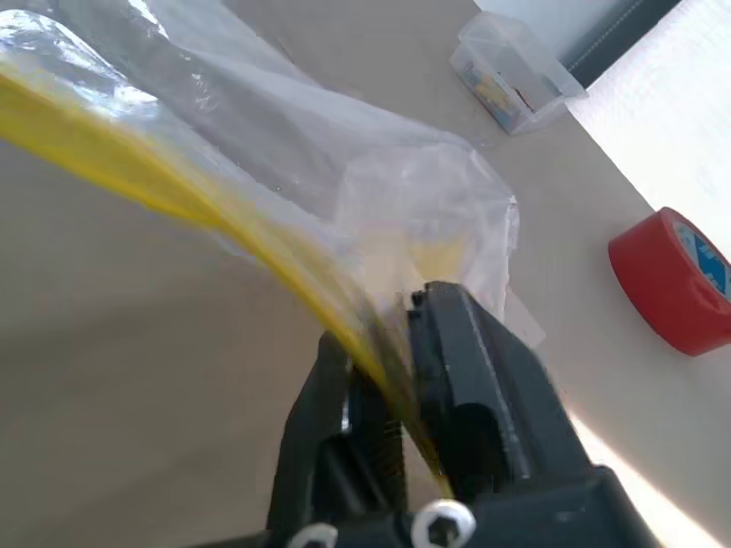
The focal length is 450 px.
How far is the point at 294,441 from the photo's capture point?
0.066 m

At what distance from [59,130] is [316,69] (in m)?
0.197

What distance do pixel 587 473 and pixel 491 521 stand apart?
1.5cm

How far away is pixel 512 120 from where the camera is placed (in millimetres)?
419

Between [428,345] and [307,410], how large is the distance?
2.1 centimetres

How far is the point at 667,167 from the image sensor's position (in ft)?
2.289

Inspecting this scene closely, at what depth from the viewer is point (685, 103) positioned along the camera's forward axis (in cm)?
67.4

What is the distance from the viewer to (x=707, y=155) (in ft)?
2.205

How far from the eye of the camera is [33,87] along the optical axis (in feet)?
0.277

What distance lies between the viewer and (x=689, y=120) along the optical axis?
2.217 ft

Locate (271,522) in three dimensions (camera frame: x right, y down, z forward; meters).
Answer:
(-0.012, 0.034, 0.061)

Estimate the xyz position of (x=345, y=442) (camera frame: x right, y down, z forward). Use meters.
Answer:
(-0.002, 0.024, 0.063)

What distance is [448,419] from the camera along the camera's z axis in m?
0.063

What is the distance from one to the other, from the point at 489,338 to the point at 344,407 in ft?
0.082

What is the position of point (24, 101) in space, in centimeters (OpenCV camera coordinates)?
(-6.3, -3.2, 8.4)

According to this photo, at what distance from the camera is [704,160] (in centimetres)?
67.5
